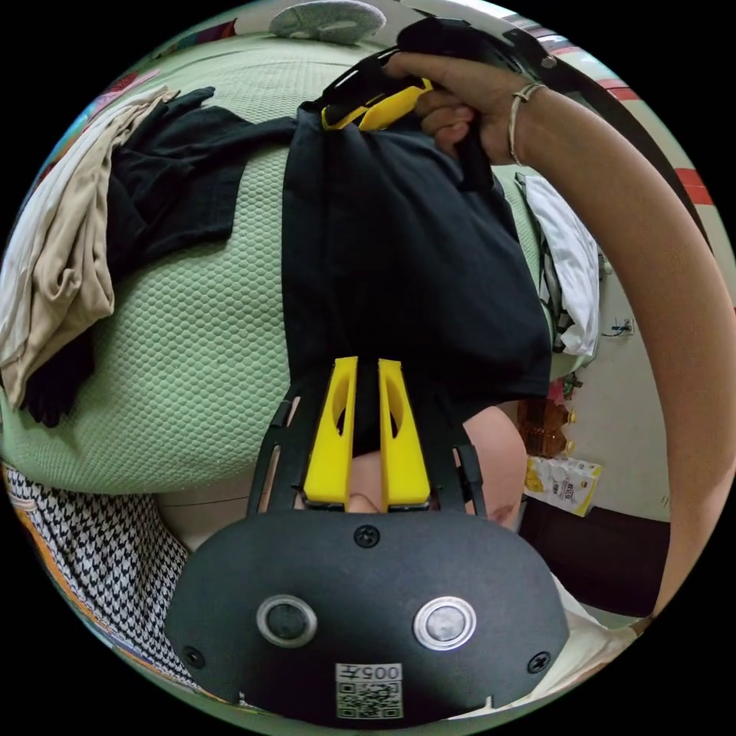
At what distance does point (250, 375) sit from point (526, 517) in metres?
2.18

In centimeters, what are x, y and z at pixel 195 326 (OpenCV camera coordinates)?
(-14.1, -3.8, 13.4)

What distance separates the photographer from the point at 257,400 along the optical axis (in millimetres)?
161

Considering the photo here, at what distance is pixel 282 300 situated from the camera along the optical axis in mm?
161

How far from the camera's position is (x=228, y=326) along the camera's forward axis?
146 millimetres

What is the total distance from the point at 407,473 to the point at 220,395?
157 mm

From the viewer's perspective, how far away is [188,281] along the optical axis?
12.5 cm

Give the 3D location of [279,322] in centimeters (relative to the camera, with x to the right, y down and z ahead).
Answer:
(-7.5, -4.2, 16.3)

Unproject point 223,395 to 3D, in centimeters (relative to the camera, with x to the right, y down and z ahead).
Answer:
(-12.0, 1.8, 14.9)

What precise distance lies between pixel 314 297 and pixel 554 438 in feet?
4.89

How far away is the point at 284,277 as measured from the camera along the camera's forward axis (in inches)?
6.21

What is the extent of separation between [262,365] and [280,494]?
0.13 meters

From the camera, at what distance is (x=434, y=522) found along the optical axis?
0.160ft

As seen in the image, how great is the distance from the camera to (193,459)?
0.14 metres

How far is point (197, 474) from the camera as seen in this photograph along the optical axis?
0.15 metres

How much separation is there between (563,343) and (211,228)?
526 millimetres

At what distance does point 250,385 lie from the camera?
15.8 cm

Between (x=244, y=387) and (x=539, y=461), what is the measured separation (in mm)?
1581

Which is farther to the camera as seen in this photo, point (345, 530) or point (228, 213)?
point (228, 213)

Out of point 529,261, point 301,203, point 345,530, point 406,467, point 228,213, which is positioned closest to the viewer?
point 345,530

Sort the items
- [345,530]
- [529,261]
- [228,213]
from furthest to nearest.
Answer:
[529,261] → [228,213] → [345,530]

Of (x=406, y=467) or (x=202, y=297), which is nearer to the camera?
(x=406, y=467)

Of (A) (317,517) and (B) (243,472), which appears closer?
(A) (317,517)
